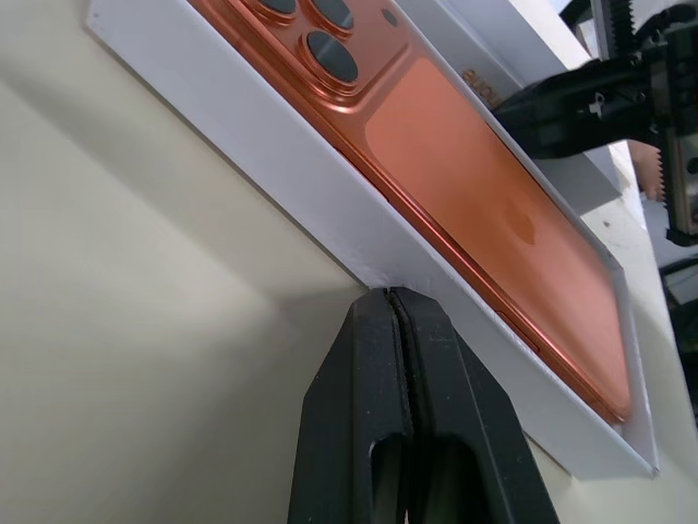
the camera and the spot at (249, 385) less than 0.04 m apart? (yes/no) No
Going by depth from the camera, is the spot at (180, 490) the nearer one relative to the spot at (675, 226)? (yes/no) Yes
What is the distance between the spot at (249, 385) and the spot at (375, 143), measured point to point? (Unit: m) Approx. 0.057 m
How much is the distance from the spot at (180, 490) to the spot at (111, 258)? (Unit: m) Approx. 0.041 m
